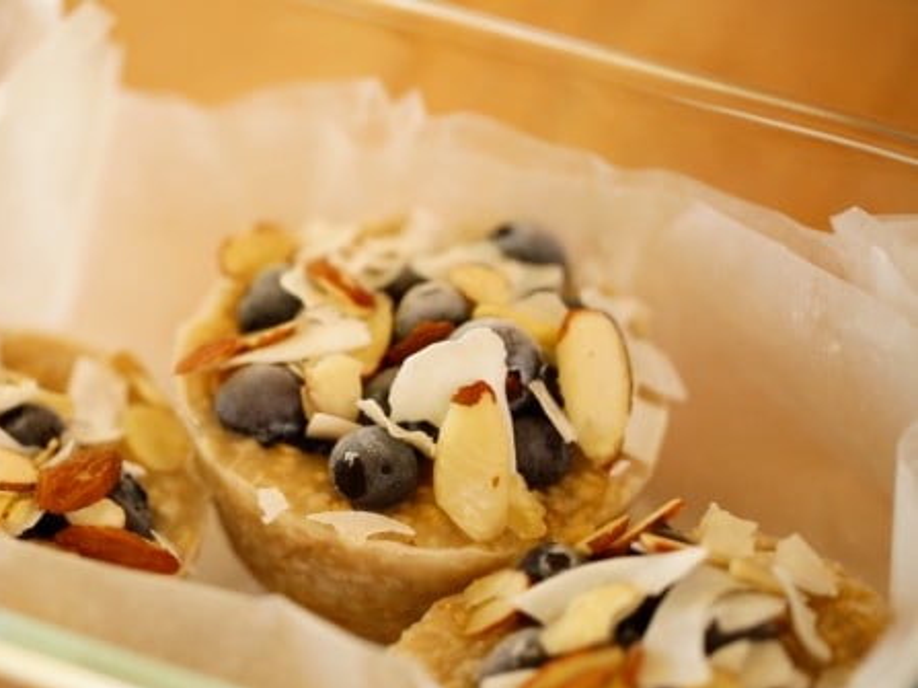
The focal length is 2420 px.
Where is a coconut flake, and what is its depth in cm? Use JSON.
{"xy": [604, 574], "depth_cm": 29.2}
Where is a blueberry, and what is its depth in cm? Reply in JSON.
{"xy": [261, 403], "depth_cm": 33.3}
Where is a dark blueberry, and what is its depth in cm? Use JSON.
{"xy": [374, 469], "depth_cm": 31.9}
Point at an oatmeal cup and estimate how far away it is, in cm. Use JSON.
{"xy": [411, 407], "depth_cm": 32.0}
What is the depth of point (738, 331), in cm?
34.7
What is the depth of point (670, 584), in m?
0.287
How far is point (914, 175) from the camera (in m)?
0.338
